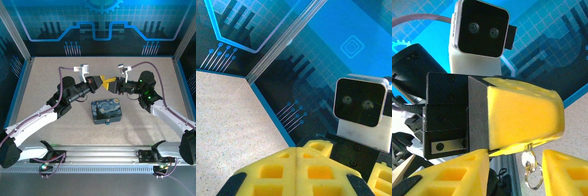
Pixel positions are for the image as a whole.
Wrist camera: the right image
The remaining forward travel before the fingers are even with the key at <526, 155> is 0.006 m.
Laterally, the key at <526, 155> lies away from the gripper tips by 0.007 m right.
